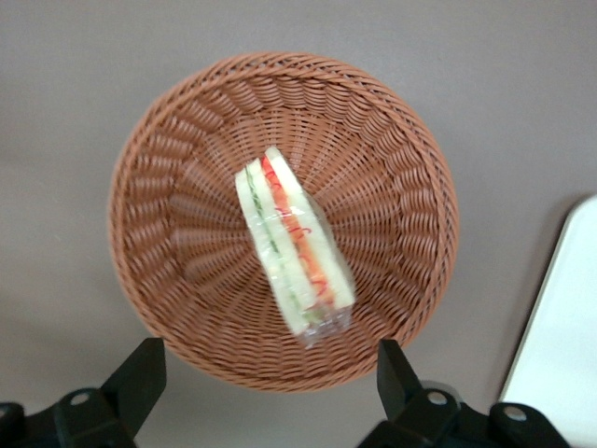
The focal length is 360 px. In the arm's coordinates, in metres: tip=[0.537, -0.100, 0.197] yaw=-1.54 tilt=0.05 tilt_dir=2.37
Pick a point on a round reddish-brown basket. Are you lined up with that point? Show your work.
Round reddish-brown basket: pixel (169, 159)
Where the gripper would land: (287, 279)
Error right in the image ≈ -0.108 m
Error up in the image ≈ 0.081 m
Image right, in the arm's axes = (cos(yaw), sin(yaw)) = (cos(-1.54), sin(-1.54)) = (0.031, -1.000)
Image up, in the arm's axes = (-sin(yaw), cos(yaw)) = (1.000, 0.031)
Move = error right × image right + error up × image up = -0.108 × (0.031, -1.000) + 0.081 × (1.000, 0.031) = (0.078, 0.111) m
Goal = tip + move = (0.537, -0.100) + (0.078, 0.111) = (0.615, 0.011) m
Length of the move = √(0.078² + 0.111²) = 0.136 m
Lined up (within 0.02 m)? 0.136 ≥ 0.02, so no
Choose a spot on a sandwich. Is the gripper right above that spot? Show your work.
Sandwich: pixel (291, 241)
Where the gripper would land: (287, 279)
Error right in the image ≈ 0.003 m
Error up in the image ≈ 0.022 m
Image right, in the arm's axes = (cos(yaw), sin(yaw)) = (cos(-1.54), sin(-1.54)) = (0.031, -1.000)
Image up, in the arm's axes = (-sin(yaw), cos(yaw)) = (1.000, 0.031)
Move = error right × image right + error up × image up = 0.003 × (0.031, -1.000) + 0.022 × (1.000, 0.031) = (0.022, -0.002) m
Goal = tip + move = (0.537, -0.100) + (0.022, -0.002) = (0.559, -0.102) m
Length of the move = √(0.022² + (-0.002)²) = 0.022 m
Lined up (within 0.02 m)? 0.022 ≥ 0.02, so no
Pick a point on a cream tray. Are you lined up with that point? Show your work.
Cream tray: pixel (566, 327)
Where the gripper would land: (287, 279)
Error right in the image ≈ 0.278 m
Error up in the image ≈ -0.093 m
Image right, in the arm's axes = (cos(yaw), sin(yaw)) = (cos(-1.54), sin(-1.54)) = (0.031, -1.000)
Image up, in the arm's axes = (-sin(yaw), cos(yaw)) = (1.000, 0.031)
Move = error right × image right + error up × image up = 0.278 × (0.031, -1.000) + (-0.093) × (1.000, 0.031) = (-0.084, -0.281) m
Goal = tip + move = (0.537, -0.100) + (-0.084, -0.281) = (0.453, -0.381) m
Length of the move = √((-0.084)² + (-0.281)²) = 0.293 m
Lined up (within 0.02 m)? 0.293 ≥ 0.02, so no
